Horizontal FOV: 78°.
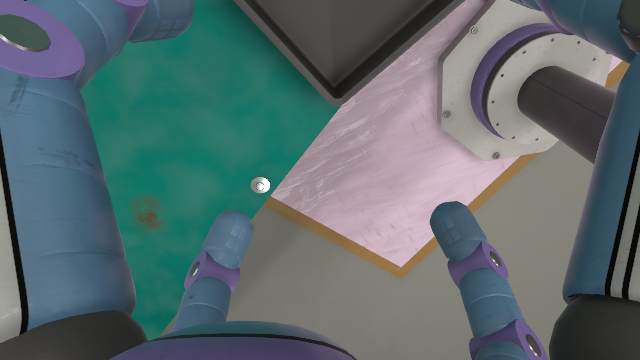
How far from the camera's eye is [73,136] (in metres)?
0.068

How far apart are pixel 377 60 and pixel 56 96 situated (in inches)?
12.81

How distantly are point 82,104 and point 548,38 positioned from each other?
118.1 centimetres

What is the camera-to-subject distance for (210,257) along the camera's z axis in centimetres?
19.0

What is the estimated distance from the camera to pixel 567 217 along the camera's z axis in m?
1.521

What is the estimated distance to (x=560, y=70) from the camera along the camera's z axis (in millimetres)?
1012

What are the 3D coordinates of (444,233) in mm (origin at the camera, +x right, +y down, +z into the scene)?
(61, 26, 194)

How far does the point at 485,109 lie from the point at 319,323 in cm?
112.4

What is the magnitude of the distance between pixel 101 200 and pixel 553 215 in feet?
5.656

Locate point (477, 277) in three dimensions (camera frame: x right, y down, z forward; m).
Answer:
(0.070, 0.043, 0.175)

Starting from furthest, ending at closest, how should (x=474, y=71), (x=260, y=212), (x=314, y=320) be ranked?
(x=314, y=320), (x=260, y=212), (x=474, y=71)

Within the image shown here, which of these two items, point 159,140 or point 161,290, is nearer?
point 159,140

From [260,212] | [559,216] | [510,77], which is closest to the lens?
[510,77]

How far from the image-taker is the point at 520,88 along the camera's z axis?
107.4 centimetres

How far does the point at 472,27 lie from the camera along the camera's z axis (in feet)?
3.510

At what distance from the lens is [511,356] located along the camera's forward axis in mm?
141

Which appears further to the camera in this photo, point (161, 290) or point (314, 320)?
point (314, 320)

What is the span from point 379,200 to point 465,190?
31.1cm

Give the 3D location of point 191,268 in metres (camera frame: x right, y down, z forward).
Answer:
(-0.064, 0.044, 0.196)

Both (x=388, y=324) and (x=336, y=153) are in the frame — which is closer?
(x=336, y=153)

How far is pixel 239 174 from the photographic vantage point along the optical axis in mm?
442

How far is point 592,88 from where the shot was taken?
0.894m

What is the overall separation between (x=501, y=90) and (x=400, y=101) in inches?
11.13
